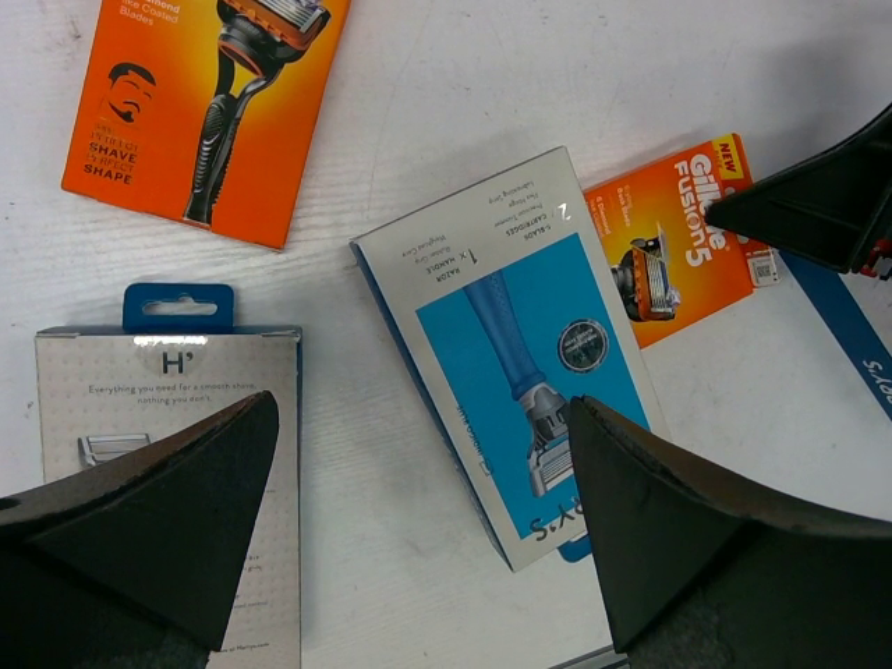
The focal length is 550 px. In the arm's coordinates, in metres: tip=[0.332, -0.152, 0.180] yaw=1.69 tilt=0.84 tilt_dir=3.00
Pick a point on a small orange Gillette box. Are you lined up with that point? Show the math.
Small orange Gillette box: at (202, 94)
Going straight down, the gripper lands at: (357, 347)
Offset right in the picture ~ -0.074 m
Offset up in the picture ~ 0.122 m
Picture right, in the arm's axes = (cos(yaw), sin(yaw)) = (cos(1.69), sin(1.69)) = (-0.119, 0.993)
Picture up, in the arm's axes = (-sin(yaw), cos(yaw)) = (-0.993, -0.119)
Move = offset right * picture right + offset up * picture up = -0.074 * (-0.119, 0.993) + 0.122 * (-0.993, -0.119) = (-0.112, -0.088) m
New position = tip + move = (0.332, -0.152) + (-0.112, -0.088) = (0.220, -0.240) m
Length of the move = sqrt((-0.112)**2 + (-0.088)**2) = 0.142 m
Lined up (within 0.02 m)? 0.142 >= 0.02, so no
